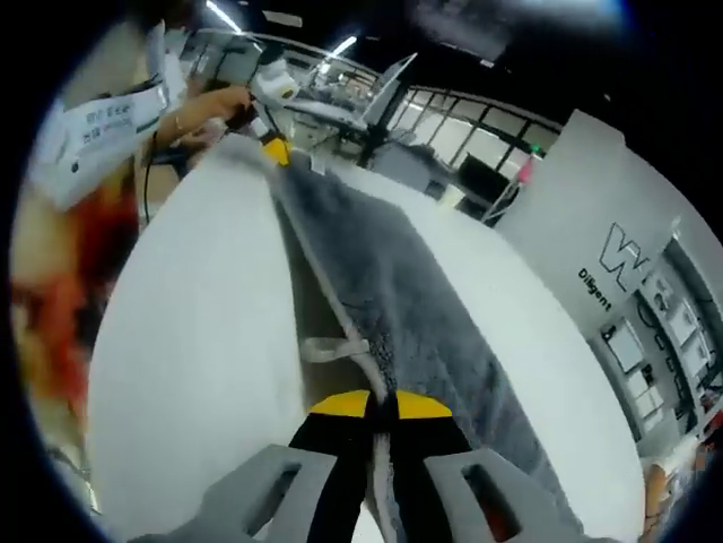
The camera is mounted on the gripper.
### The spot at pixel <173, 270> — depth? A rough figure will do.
Approx. 16 cm.

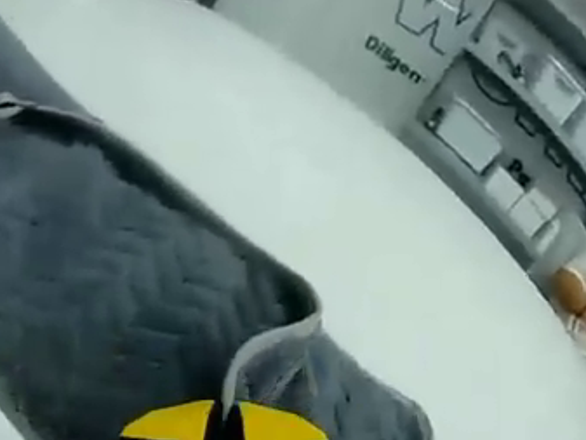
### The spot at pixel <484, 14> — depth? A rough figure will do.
Approx. 152 cm.

